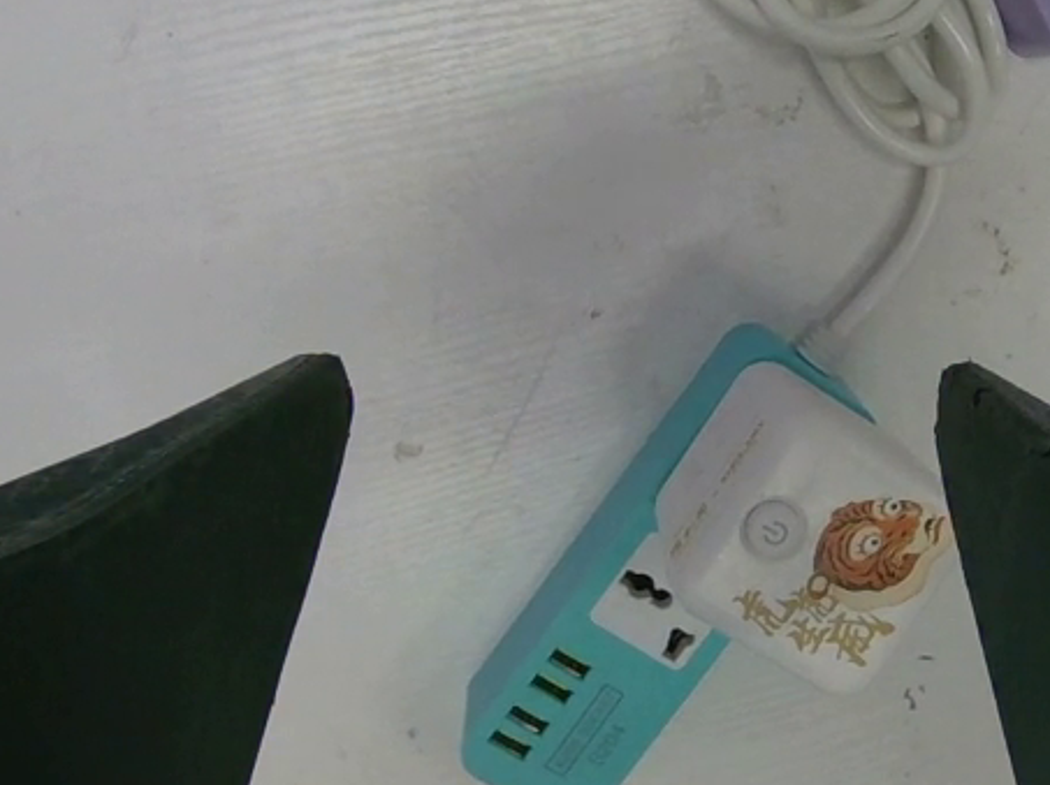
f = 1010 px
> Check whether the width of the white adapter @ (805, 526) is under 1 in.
no
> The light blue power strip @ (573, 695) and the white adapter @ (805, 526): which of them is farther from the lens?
the light blue power strip
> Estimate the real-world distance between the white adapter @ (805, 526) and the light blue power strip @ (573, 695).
11.4 cm
